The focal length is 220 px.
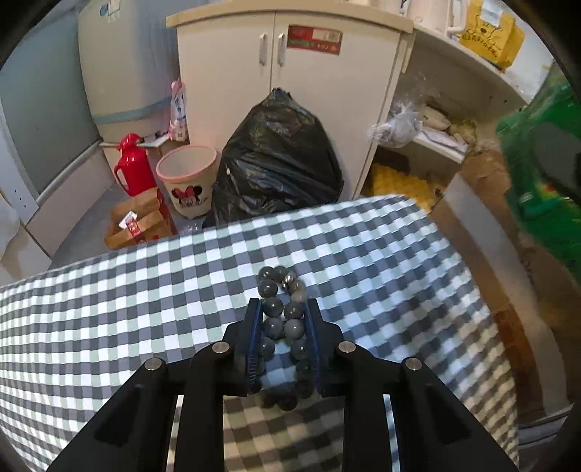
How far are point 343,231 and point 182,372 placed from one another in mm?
154

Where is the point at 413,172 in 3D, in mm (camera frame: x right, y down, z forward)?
(615, -362, 877)

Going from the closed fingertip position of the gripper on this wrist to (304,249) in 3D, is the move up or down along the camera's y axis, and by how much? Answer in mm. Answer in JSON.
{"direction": "up", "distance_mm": 35}

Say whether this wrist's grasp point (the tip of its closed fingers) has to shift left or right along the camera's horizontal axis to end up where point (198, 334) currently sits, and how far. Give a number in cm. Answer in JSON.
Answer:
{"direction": "left", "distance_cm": 5.3}

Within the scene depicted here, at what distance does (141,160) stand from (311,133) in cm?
61.7

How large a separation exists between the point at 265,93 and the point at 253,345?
0.706 metres

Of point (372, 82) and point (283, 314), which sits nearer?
point (283, 314)

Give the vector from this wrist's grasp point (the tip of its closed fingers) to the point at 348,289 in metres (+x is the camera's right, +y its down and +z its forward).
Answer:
(0.047, -0.007, 0.022)

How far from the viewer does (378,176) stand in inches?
32.88

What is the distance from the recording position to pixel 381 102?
0.481 metres

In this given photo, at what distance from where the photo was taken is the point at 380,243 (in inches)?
6.83

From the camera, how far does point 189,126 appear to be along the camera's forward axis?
73.0cm

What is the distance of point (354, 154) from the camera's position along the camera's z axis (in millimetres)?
644

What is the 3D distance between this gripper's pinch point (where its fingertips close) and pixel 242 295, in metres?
0.030

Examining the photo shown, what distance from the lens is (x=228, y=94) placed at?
0.592 m

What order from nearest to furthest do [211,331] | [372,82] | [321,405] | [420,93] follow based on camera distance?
1. [321,405]
2. [211,331]
3. [372,82]
4. [420,93]

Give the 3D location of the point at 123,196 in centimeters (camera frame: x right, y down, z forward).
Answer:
(-82.4, -27.2, 93.0)

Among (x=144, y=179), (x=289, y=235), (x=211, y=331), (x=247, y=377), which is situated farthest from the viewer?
(x=144, y=179)

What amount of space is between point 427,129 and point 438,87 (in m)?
0.322

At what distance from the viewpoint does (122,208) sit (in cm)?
55.5

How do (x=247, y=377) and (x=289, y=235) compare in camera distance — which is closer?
(x=247, y=377)

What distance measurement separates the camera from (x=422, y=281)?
15.3cm

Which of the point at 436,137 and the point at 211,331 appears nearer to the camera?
the point at 211,331

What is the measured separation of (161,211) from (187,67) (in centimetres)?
51.7

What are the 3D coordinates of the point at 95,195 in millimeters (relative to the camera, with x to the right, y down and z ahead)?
(-1023, -293, 885)

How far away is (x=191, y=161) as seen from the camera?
0.786 m

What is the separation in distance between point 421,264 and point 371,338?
7.9cm
